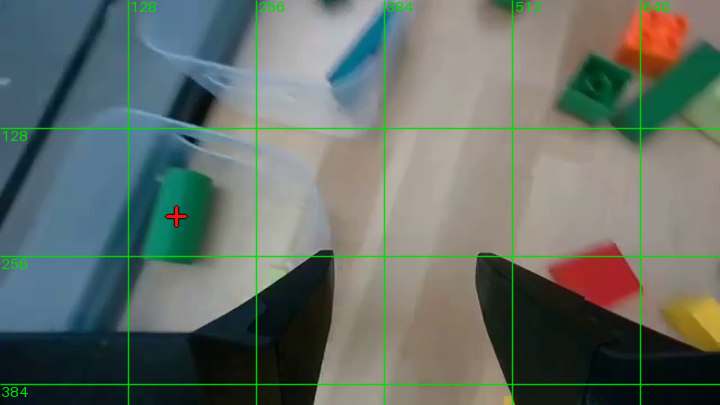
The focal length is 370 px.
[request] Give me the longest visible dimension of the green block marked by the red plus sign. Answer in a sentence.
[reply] The estimated length of the green block marked by the red plus sign is 61 mm.
